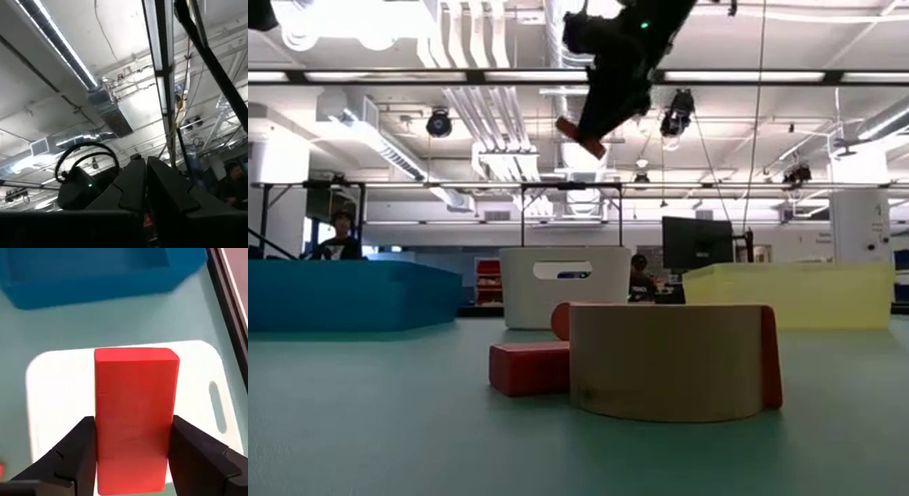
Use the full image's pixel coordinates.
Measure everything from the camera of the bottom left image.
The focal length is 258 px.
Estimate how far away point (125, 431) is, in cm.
9.5
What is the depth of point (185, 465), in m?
0.08
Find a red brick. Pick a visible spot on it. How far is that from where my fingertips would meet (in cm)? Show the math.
Where the fingertips would meet: at (136, 430), depth: about 10.9 cm
Red brick: at (134, 416), depth: about 9.2 cm
Ahead = object depth - fingertip depth = 9.2 - 10.9 = -1.7 cm
Right of the fingertips: about -0.2 cm
Down from the fingertips: about -0.8 cm
Straight-line distance = sqrt(ahead^2 + right^2 + down^2) = sqrt((-1.7)^2 + (-0.2)^2 + (-0.8)^2) = 1.9 cm
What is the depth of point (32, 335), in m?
0.32
